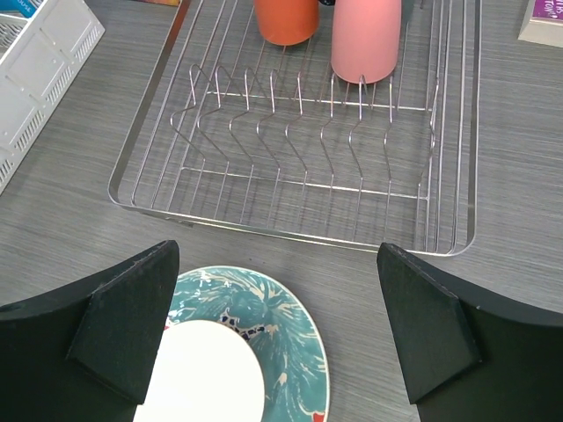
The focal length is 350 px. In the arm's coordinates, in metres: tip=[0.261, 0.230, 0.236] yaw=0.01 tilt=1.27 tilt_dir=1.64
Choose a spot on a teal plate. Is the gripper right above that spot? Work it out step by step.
Teal plate: pixel (243, 299)
Going straight down, the gripper lands at: (316, 311)
Gap right in the image ≈ -0.073 m
Gap up in the image ≈ 0.010 m
Image right, in the arm's axes = (cos(yaw), sin(yaw)) = (cos(0.01), sin(0.01)) = (1.000, 0.010)
Image up, in the arm's axes = (-sin(yaw), cos(yaw)) = (-0.010, 1.000)
Move = gap right * image right + gap up * image up = -0.073 * (1.000, 0.010) + 0.010 * (-0.010, 1.000) = (-0.073, 0.009) m
New position = tip + move = (0.261, 0.230) + (-0.073, 0.009) = (0.188, 0.239) m
Length of the move = sqrt((-0.073)^2 + 0.009^2) = 0.074 m
Lined up (within 0.02 m)? 0.074 >= 0.02, so no
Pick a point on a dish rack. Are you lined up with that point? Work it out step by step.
Dish rack: pixel (249, 140)
Going straight down, the gripper lands at: (316, 311)
Gap right in the image ≈ -0.078 m
Gap up in the image ≈ 0.207 m
Image right, in the arm's axes = (cos(yaw), sin(yaw)) = (cos(0.01), sin(0.01)) = (1.000, 0.010)
Image up, in the arm's axes = (-sin(yaw), cos(yaw)) = (-0.010, 1.000)
Move = gap right * image right + gap up * image up = -0.078 * (1.000, 0.010) + 0.207 * (-0.010, 1.000) = (-0.080, 0.206) m
New position = tip + move = (0.261, 0.230) + (-0.080, 0.206) = (0.181, 0.436) m
Length of the move = sqrt((-0.080)^2 + 0.206^2) = 0.221 m
Lined up (within 0.02 m)? 0.221 >= 0.02, so no
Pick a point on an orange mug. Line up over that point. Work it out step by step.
Orange mug: pixel (288, 22)
Going straight down, the gripper lands at: (316, 311)
Gap right in the image ≈ -0.019 m
Gap up in the image ≈ 0.327 m
Image right, in the arm's axes = (cos(yaw), sin(yaw)) = (cos(0.01), sin(0.01)) = (1.000, 0.010)
Image up, in the arm's axes = (-sin(yaw), cos(yaw)) = (-0.010, 1.000)
Move = gap right * image right + gap up * image up = -0.019 * (1.000, 0.010) + 0.327 * (-0.010, 1.000) = (-0.022, 0.327) m
New position = tip + move = (0.261, 0.230) + (-0.022, 0.327) = (0.239, 0.557) m
Length of the move = sqrt((-0.022)^2 + 0.327^2) = 0.328 m
Lined up before the move (within 0.02 m)? 0.328 >= 0.02, so no
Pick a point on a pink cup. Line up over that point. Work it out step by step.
Pink cup: pixel (366, 25)
Going straight down, the gripper lands at: (316, 311)
Gap right in the image ≈ 0.066 m
Gap up in the image ≈ 0.259 m
Image right, in the arm's axes = (cos(yaw), sin(yaw)) = (cos(0.01), sin(0.01)) = (1.000, 0.010)
Image up, in the arm's axes = (-sin(yaw), cos(yaw)) = (-0.010, 1.000)
Move = gap right * image right + gap up * image up = 0.066 * (1.000, 0.010) + 0.259 * (-0.010, 1.000) = (0.063, 0.260) m
New position = tip + move = (0.261, 0.230) + (0.063, 0.260) = (0.324, 0.490) m
Length of the move = sqrt(0.063^2 + 0.260^2) = 0.268 m
Lined up before the move (within 0.02 m)? 0.268 >= 0.02, so no
